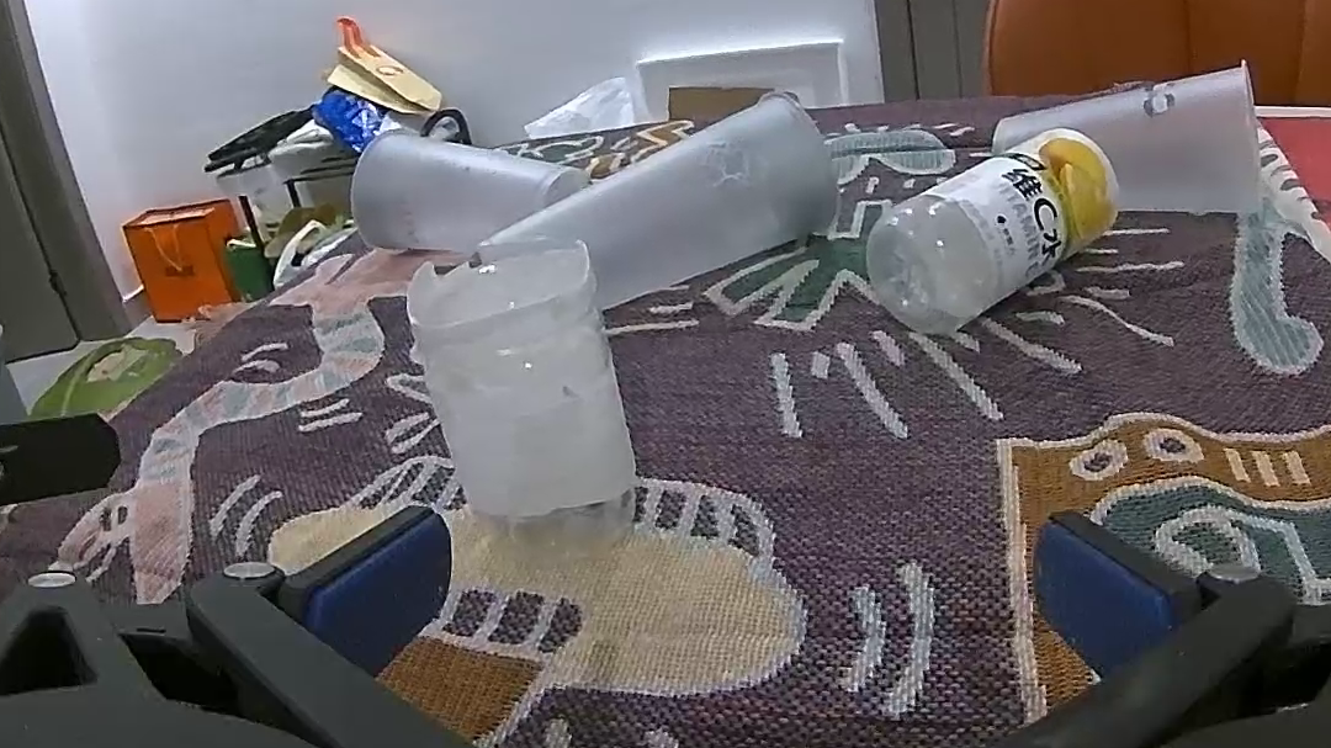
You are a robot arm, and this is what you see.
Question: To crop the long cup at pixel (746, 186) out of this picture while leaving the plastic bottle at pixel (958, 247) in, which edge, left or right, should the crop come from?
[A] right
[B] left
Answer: B

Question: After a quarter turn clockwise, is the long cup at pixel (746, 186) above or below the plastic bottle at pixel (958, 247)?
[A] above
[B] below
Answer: A

